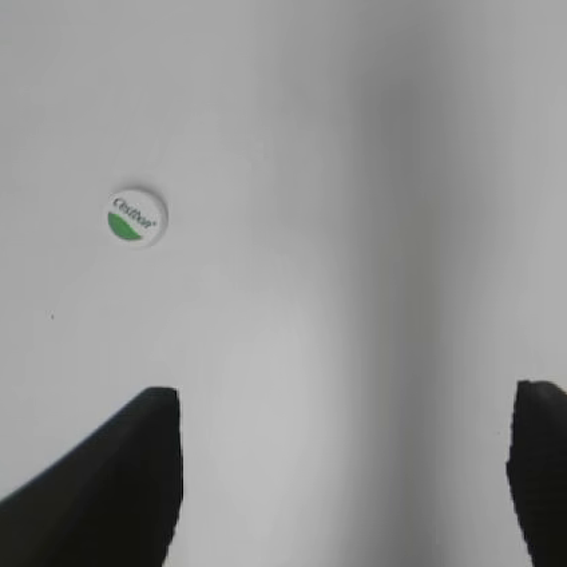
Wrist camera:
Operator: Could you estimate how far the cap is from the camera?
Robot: ~34.9 centimeters
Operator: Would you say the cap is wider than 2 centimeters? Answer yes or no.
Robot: yes
